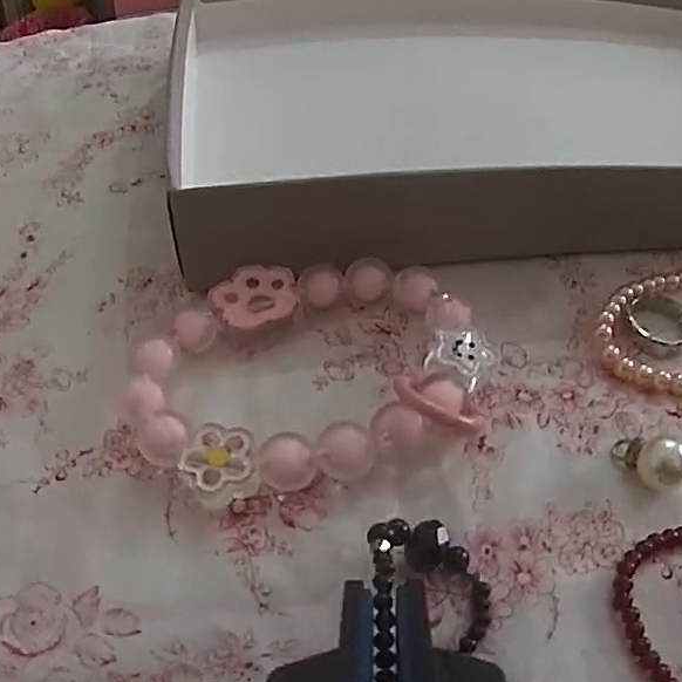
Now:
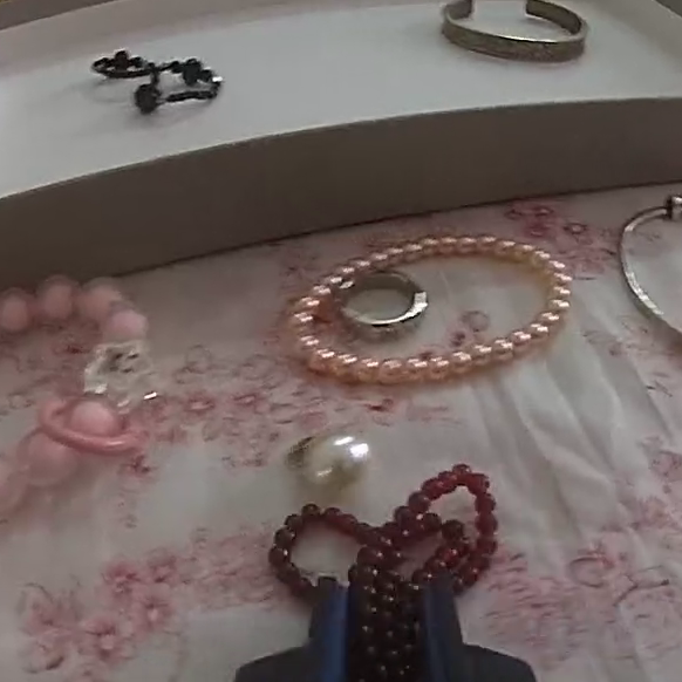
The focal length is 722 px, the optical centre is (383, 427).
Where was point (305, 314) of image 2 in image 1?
[606, 326]
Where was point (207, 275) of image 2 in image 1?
[500, 279]
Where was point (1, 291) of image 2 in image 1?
[309, 265]
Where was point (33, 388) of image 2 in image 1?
[351, 362]
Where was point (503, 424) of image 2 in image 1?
out of view
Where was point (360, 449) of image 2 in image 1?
out of view
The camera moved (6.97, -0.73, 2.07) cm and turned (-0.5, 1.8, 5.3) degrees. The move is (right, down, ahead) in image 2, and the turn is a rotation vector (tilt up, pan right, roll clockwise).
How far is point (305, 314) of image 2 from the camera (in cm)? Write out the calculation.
Match in image 1: (606, 326)
Lens distortion: too large to triangulate
Depth ≈ 16.7 cm
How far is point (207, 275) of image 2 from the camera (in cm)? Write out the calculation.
Match in image 1: (500, 279)
Lens distortion: small
Corrected for the turn = (500, 279) rotated by (0.5, -1.8, -5.3) degrees = (463, 264)
Disparity in x = 463 − 207 = 256 px
Pixels from centre = 463 − 383 = 80 px
Depth = (focal length × move right − pixels from centre × move ahead) / disparity = (722 × 6.97 − 80 × 2.07) / 256 = (5032.34 − 165.6) / 256 = 4866.74 / 256 = 19.0 cm
